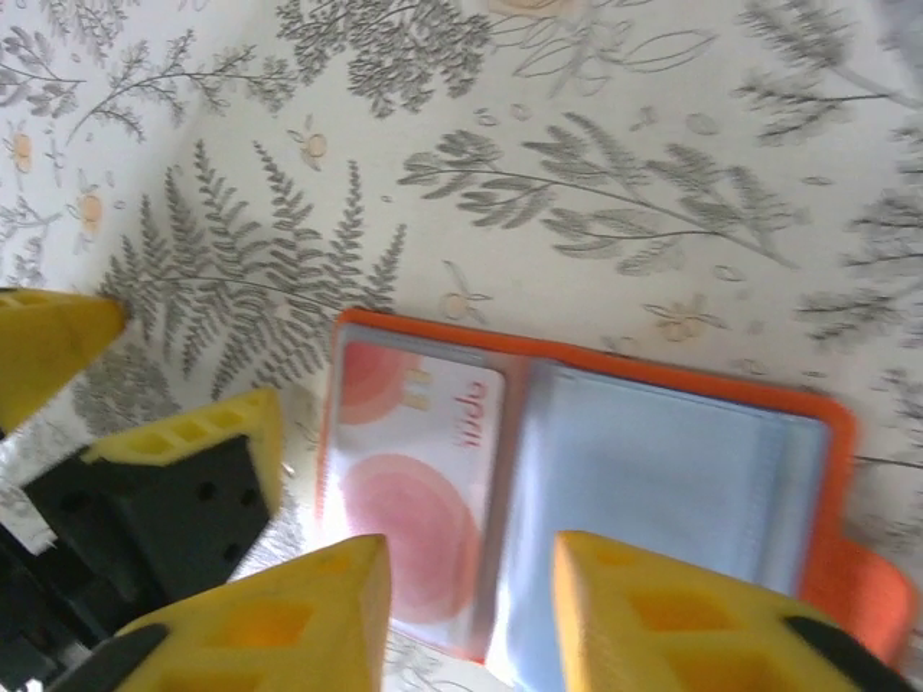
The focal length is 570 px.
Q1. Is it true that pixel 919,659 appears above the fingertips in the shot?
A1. no

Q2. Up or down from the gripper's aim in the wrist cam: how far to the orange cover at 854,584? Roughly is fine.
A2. down 34mm

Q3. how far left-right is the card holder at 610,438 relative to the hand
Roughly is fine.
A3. right 36mm

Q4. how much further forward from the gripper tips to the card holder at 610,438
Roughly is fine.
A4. ~50mm

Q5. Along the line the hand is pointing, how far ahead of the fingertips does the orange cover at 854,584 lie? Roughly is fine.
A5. ~24mm

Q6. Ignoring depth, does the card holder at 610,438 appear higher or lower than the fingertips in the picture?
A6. higher

